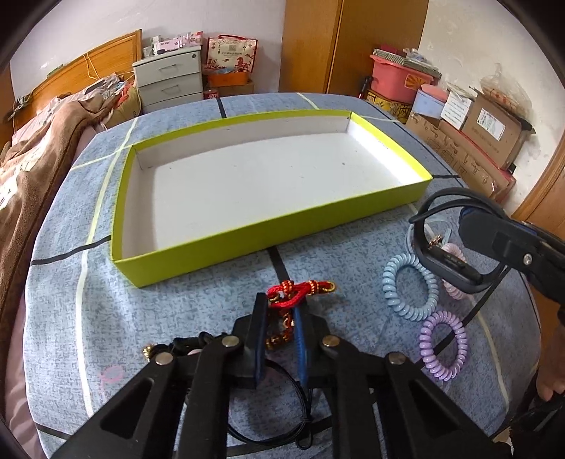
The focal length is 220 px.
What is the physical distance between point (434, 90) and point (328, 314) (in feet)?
3.65

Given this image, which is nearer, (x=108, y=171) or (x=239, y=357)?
(x=239, y=357)

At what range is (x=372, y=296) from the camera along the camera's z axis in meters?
0.14

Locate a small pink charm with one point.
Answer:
[192,351]

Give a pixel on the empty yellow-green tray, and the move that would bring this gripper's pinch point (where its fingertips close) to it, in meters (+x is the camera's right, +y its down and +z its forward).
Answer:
(268,233), offset (-0.006, -0.041, 0.002)

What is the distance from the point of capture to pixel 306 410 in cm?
8.7

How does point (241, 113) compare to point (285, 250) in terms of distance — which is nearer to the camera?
point (285, 250)

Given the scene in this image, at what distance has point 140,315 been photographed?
0.11m

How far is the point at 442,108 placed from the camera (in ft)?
1.98

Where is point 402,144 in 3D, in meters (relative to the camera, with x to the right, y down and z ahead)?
(0.193, -0.153, 0.274)

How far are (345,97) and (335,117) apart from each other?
0.677ft

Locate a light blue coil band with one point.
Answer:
(411, 285)

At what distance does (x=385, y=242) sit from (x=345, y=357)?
121 mm

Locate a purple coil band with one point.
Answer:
[443, 344]

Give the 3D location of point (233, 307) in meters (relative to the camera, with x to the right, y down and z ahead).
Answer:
(-0.027, 0.038, 0.125)

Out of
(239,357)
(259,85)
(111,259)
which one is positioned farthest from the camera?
(259,85)

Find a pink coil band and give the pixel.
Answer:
[456, 254]

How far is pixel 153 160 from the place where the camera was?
193 mm

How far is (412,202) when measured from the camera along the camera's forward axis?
0.19 meters

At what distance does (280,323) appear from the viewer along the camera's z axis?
12.0 centimetres

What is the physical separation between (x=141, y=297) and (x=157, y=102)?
1333 mm

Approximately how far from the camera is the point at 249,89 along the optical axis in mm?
1273
